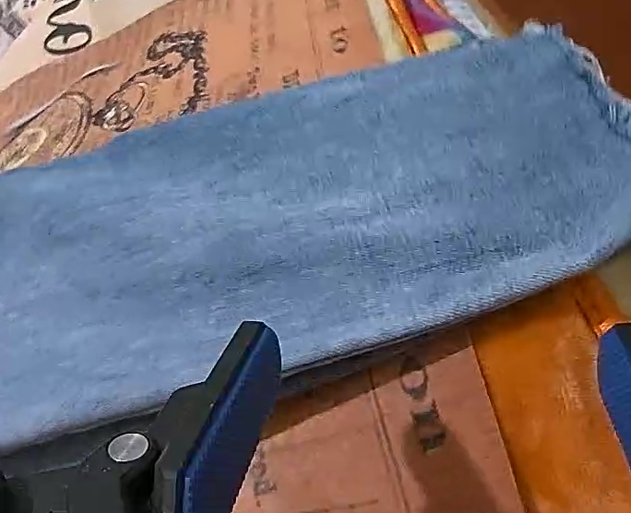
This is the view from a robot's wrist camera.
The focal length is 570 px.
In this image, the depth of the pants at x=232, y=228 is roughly 200mm.
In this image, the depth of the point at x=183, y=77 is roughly 344mm.
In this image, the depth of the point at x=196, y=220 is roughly 209mm.
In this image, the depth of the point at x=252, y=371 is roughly 100mm.
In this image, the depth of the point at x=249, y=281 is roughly 183mm.
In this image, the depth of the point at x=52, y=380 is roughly 183mm.
